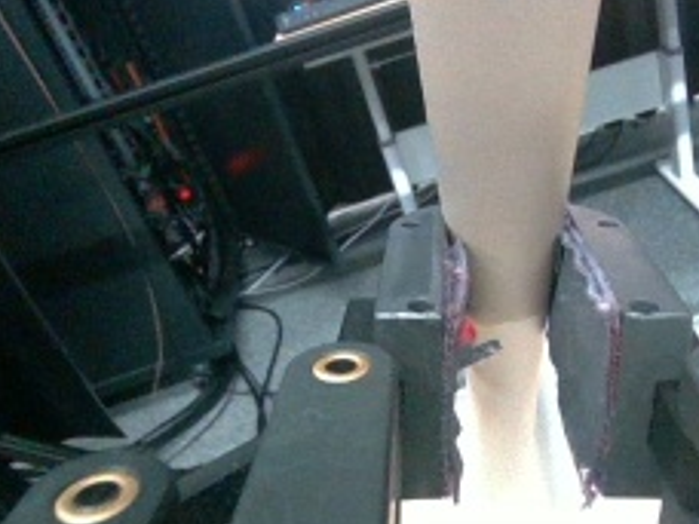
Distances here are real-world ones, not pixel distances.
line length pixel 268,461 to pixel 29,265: 1.5 m.
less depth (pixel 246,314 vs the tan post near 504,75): The tan post near 504,75.
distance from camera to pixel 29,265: 1.5 m.
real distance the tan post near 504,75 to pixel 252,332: 1.7 m.
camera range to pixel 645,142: 1.9 m.
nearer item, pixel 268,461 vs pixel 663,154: Pixel 268,461.
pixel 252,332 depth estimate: 1.7 m.
